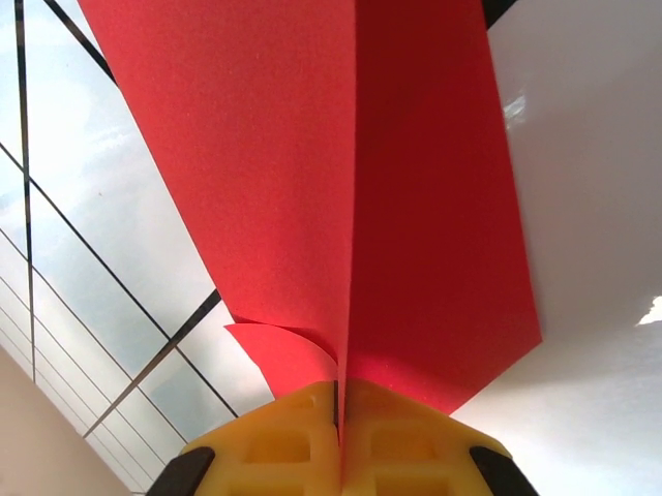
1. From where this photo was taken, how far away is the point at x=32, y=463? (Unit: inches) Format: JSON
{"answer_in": 21.4}
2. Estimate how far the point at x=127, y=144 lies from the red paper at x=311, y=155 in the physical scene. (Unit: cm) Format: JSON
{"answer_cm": 7.1}
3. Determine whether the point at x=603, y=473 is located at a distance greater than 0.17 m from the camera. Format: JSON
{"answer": false}
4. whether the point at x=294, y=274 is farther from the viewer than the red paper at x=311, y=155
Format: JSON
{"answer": true}
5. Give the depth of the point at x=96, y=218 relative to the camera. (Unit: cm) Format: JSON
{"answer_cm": 16.2}
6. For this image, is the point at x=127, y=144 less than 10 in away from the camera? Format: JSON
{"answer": true}
